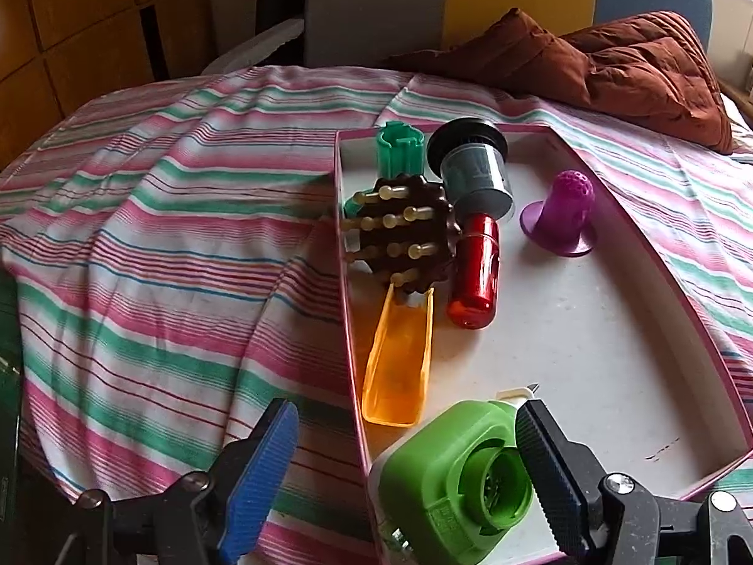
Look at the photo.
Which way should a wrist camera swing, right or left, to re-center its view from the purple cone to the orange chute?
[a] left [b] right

[a]

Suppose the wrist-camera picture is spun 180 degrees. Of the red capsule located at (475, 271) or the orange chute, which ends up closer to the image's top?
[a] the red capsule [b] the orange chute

[b]

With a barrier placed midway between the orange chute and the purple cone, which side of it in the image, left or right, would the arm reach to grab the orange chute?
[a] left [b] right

[a]

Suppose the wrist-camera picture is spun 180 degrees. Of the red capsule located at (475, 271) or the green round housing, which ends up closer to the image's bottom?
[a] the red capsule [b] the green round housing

[a]

